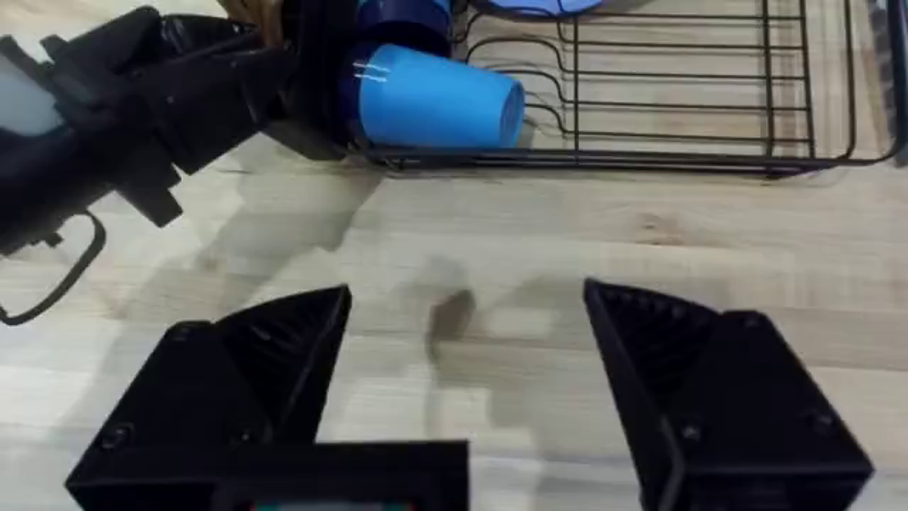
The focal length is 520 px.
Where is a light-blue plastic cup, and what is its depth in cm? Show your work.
Pixel: (420, 101)
Endpoints: (341, 89), (522, 109)
Size in pixels = √((522 - 341)² + (109 - 89)²) = 182 px
Actual size ≈ 12.9 cm
Distance from the camera = focal length · actual size / size in pixels = 520 · 12.9 / 182 = 36.9 cm
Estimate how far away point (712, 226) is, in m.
0.434
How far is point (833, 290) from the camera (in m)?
0.422
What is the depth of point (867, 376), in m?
0.411
